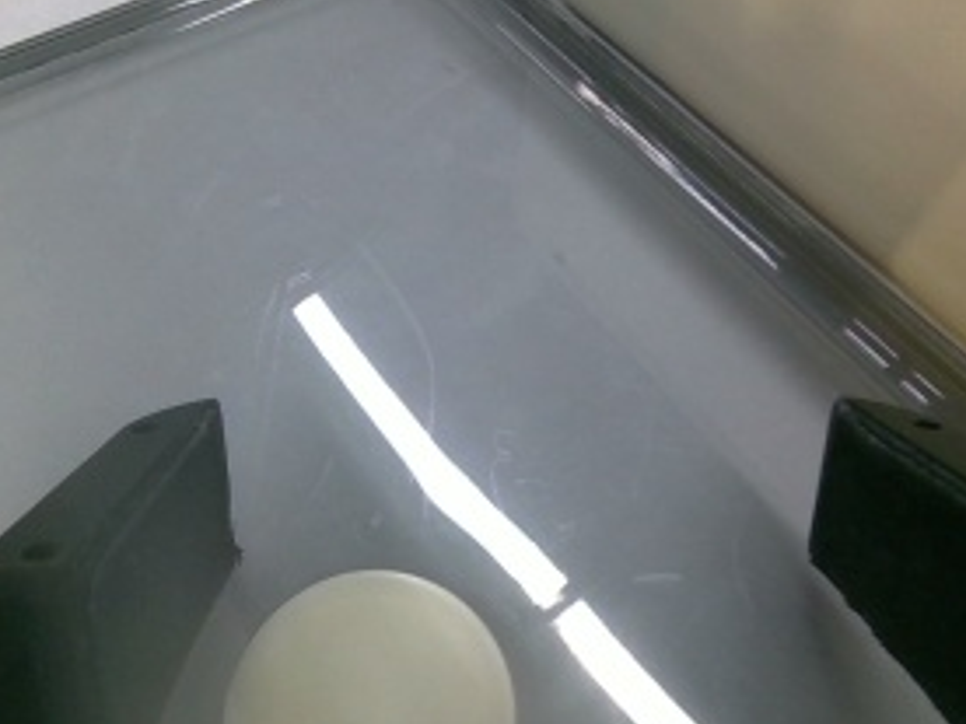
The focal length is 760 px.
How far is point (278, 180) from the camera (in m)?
0.142
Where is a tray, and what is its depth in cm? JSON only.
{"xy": [239, 243], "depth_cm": 13.5}
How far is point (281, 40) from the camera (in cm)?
16.1
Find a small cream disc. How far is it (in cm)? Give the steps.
Position in the image: (369, 701)
Opposite edges: (229, 694), (512, 694)
Apparent size = 512 - 229 = 283 px
Actual size ≈ 3.6 cm
Distance = focal length · actual size / apparent size = 760 · 3.6 / 283 = 9.7 cm
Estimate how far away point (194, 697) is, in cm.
9.8
